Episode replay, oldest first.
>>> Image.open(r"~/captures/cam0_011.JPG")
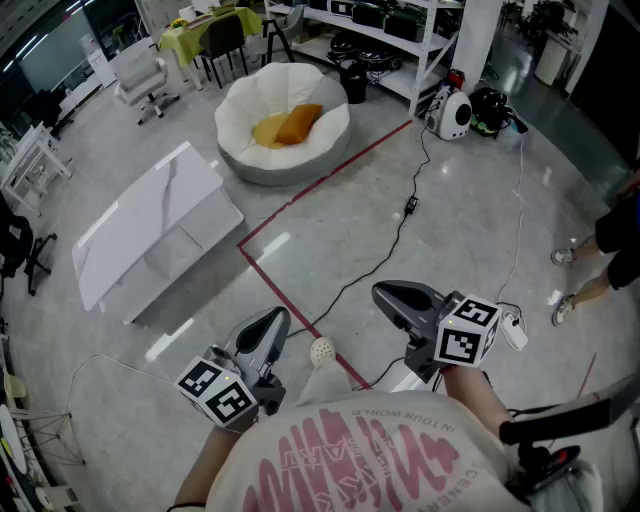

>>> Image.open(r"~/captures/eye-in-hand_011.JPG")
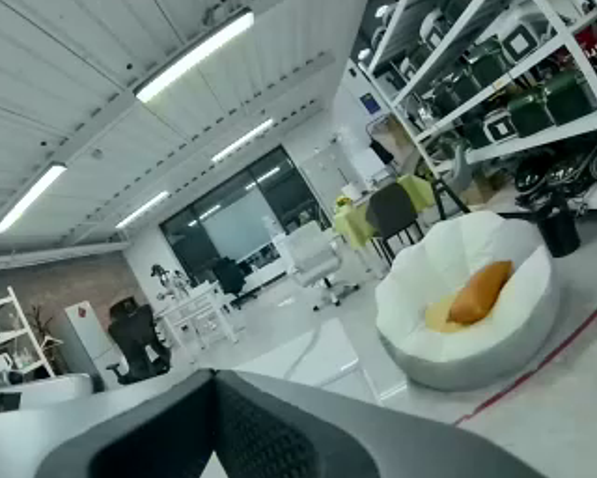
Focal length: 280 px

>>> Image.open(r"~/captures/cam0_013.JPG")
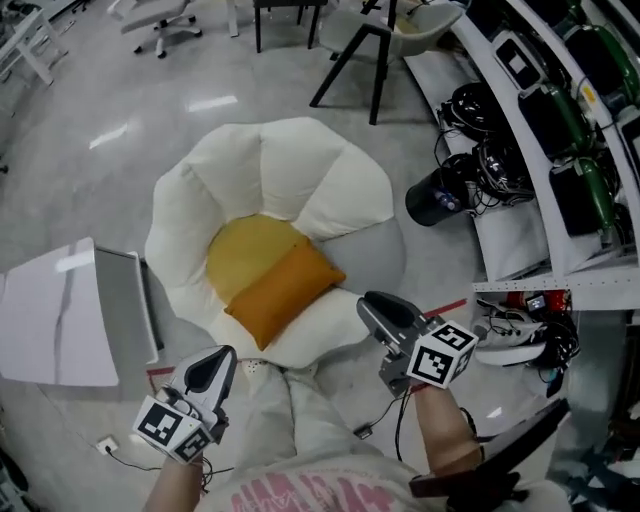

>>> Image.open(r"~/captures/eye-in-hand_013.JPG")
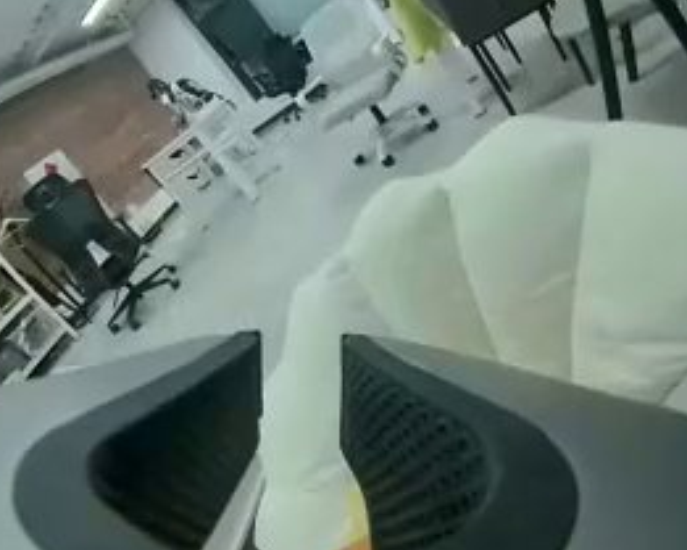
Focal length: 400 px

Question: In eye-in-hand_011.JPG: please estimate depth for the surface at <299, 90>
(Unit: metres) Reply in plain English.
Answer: 4.59m.

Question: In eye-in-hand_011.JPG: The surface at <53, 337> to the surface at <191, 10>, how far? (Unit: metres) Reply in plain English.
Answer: I get 4.41m.

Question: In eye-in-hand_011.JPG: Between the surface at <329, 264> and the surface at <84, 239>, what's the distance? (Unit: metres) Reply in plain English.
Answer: Estimated: 4.23m.

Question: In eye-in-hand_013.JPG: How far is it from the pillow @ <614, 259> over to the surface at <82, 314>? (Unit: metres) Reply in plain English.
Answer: My estimate is 3.91m.

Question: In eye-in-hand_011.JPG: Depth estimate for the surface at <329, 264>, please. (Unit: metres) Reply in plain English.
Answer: Its depth is about 2.98m.

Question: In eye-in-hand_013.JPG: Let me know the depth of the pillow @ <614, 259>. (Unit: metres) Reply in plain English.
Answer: Roughly 0.42m.

